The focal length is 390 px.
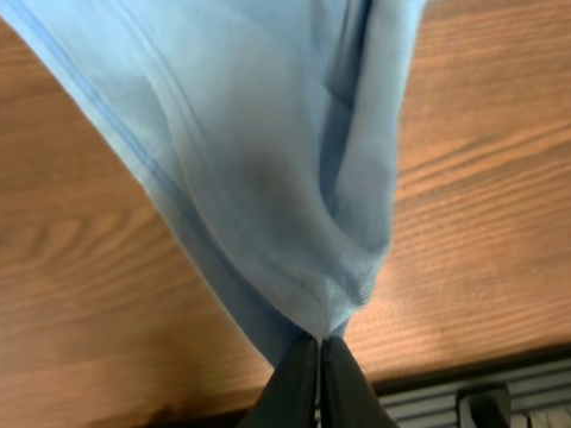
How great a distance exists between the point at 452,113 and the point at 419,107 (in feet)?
0.080

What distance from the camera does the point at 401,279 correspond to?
0.303m

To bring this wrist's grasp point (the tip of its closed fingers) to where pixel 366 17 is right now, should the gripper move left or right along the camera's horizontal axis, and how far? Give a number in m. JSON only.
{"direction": "right", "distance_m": 0.042}

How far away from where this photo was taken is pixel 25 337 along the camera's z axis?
32.5 cm

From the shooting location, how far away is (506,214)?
0.281 meters

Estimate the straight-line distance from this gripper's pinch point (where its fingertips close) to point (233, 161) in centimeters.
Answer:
17.7

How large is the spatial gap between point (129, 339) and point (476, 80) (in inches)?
12.89

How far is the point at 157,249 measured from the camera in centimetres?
29.5

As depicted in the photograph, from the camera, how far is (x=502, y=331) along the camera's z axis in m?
0.320

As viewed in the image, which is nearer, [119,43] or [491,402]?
[119,43]

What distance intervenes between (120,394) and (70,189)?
186 millimetres

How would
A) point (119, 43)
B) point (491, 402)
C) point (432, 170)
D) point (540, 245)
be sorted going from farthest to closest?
point (491, 402) → point (540, 245) → point (432, 170) → point (119, 43)

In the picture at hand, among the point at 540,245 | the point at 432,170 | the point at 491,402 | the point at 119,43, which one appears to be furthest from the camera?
the point at 491,402

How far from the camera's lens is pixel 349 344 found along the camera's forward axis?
0.325 metres

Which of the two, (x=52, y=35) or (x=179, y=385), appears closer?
(x=52, y=35)

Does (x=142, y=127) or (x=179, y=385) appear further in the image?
(x=179, y=385)

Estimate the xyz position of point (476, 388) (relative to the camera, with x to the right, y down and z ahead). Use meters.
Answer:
(0.167, 0.153, 0.323)

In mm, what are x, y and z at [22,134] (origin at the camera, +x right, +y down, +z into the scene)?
(-170, -51, 266)

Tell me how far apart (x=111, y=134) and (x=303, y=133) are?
0.125 meters

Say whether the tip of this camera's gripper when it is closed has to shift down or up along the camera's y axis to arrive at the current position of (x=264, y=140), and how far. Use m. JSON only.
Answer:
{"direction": "up", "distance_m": 0.081}

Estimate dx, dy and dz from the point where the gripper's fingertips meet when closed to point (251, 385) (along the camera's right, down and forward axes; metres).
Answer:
(-0.037, 0.117, 0.248)

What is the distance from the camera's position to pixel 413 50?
24.1cm

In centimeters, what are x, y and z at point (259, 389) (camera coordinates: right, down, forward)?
(-2.2, 15.5, 34.4)

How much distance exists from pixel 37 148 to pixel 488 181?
1.026ft

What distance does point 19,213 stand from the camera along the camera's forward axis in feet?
0.939

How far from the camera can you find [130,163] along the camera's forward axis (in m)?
0.267

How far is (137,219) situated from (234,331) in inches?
4.64
